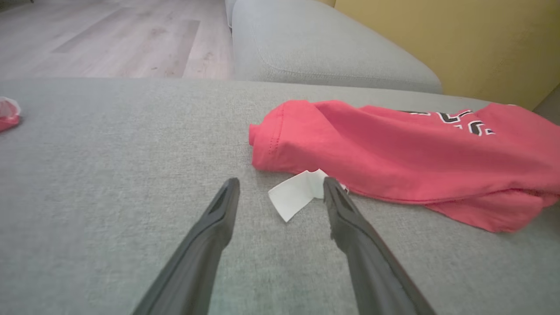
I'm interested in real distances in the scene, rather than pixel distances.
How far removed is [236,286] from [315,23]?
801 millimetres

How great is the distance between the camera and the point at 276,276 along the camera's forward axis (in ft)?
0.402

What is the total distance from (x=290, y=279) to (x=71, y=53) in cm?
164.7

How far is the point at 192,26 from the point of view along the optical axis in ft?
5.526

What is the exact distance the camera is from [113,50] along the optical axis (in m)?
1.185

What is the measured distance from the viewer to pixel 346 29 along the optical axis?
704 mm

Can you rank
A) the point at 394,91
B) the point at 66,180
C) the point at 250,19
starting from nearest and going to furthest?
1. the point at 66,180
2. the point at 394,91
3. the point at 250,19

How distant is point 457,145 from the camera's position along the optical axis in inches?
6.49

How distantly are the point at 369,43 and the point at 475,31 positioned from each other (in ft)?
0.895

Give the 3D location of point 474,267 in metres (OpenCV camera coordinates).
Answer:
(0.136, 0.071, 0.143)

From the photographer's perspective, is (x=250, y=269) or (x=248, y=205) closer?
(x=250, y=269)

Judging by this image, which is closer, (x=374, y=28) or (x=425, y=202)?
(x=425, y=202)

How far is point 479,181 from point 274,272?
0.556 feet

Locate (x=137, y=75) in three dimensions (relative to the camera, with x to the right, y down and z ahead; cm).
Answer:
(-70.0, -44.9, 102.0)

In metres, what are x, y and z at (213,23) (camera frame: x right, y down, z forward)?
(-0.580, -1.249, 1.829)

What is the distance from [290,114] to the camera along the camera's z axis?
17.7 cm

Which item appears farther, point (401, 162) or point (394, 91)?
point (394, 91)

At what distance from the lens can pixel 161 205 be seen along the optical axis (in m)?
0.143

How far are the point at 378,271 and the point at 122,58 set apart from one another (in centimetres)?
152.1

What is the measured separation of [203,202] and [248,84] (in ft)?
0.695

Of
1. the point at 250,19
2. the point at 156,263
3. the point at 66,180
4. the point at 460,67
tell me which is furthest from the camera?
the point at 250,19

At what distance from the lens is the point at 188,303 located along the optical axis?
0.177 feet

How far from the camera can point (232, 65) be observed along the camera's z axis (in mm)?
1247
